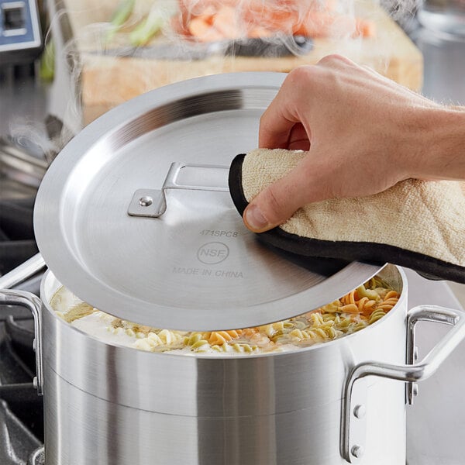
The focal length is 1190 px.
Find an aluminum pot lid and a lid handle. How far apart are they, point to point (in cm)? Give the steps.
Aluminum pot lid: at (173, 215), depth ~ 78.1 cm
Lid handle: at (179, 181), depth ~ 79.7 cm
Difference across the image ~ 2.3 cm
Depth difference = 79.7 - 78.1 = 1.6 cm
Straight-line distance = sqrt(difference across the image**2 + depth difference**2) = sqrt(2.3**2 + 1.6**2) = 2.8 cm
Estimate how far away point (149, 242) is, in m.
0.763
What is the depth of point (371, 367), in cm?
72.3
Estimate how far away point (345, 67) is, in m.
0.772
